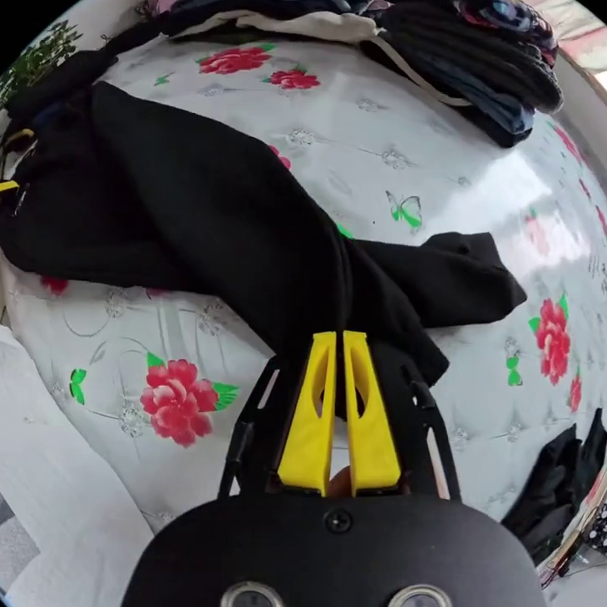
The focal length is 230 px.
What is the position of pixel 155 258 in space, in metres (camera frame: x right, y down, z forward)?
(-0.191, -0.064, 0.274)

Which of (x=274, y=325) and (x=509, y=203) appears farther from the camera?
(x=509, y=203)

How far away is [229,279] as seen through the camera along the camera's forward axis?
255 mm

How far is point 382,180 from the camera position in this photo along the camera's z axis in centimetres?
34.3

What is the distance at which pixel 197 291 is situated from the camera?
10.99 inches

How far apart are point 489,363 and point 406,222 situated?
0.871 feet

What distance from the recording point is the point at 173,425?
0.25 metres

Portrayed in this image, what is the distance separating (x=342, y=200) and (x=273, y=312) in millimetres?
196

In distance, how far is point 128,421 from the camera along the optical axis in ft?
0.81

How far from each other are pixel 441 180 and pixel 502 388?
1.280 feet

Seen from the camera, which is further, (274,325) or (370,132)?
(370,132)

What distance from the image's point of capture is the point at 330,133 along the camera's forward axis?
1.181 feet

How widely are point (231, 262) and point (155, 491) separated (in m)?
0.33

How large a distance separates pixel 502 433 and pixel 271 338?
0.42 metres

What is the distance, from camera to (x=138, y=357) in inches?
10.43

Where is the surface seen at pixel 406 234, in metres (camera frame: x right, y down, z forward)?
(0.150, -0.108, 0.324)

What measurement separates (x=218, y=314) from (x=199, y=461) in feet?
0.63

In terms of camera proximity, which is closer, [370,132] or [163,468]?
[163,468]

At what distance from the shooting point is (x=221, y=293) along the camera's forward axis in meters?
0.26

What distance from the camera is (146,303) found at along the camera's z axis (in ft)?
0.92

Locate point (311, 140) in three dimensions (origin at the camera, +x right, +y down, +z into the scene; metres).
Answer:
(0.007, -0.279, 0.353)
